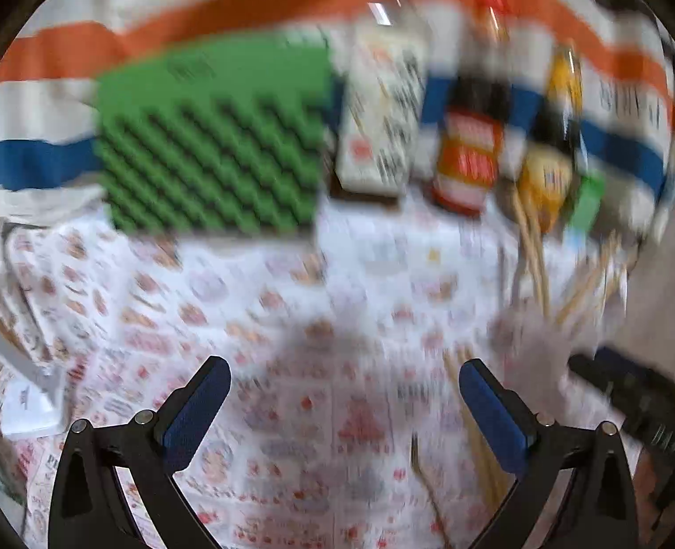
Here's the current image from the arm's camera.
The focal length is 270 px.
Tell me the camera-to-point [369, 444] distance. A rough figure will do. 20 centimetres
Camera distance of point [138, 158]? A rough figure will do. 14 centimetres
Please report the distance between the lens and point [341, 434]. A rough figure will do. 21 centimetres
